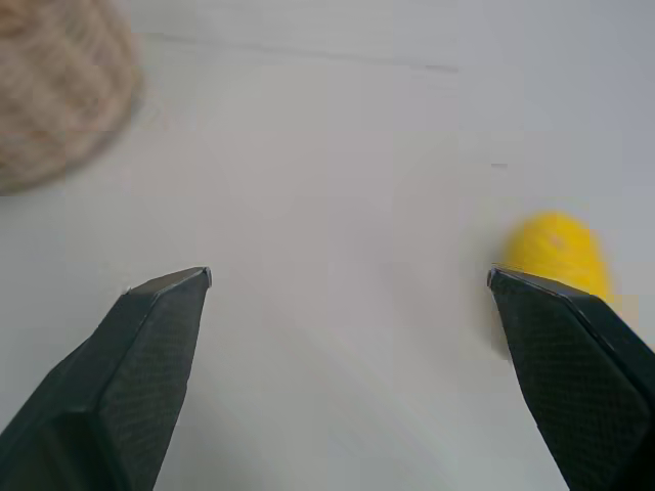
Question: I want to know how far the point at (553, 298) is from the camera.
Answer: 7.5 centimetres

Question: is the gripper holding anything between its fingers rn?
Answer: No, the space between the fingers is empty.

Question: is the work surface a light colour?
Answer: Yes, whitish.

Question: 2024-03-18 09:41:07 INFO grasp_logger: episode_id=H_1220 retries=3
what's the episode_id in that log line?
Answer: H_1220

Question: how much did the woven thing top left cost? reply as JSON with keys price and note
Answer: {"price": null, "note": "can't tell the price from a photo"}

